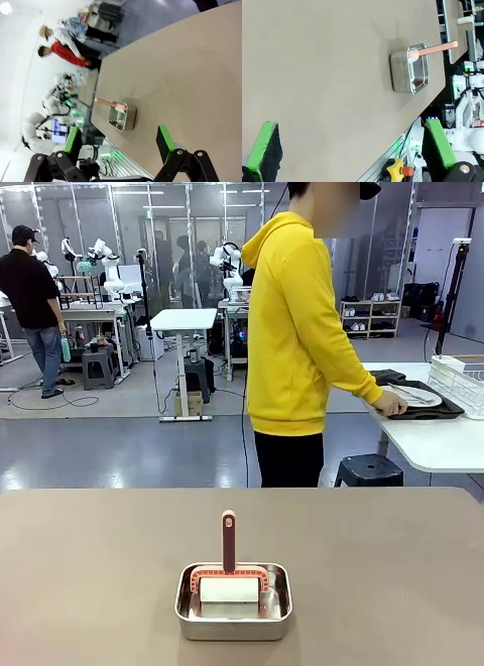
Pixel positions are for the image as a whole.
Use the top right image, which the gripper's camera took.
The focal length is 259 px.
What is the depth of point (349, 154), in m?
0.48
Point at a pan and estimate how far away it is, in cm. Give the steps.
Pixel: (410, 70)
Opposite edges: (407, 49), (412, 94)
Apparent size = sqrt((412 - 407)^2 + (94 - 49)^2) = 45 px
Physical size: about 11.7 cm
Depth = focal length * physical size / apparent size = 259 * 11.7 / 45 = 67.3 cm
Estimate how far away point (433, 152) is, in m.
0.12
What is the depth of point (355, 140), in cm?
50.4
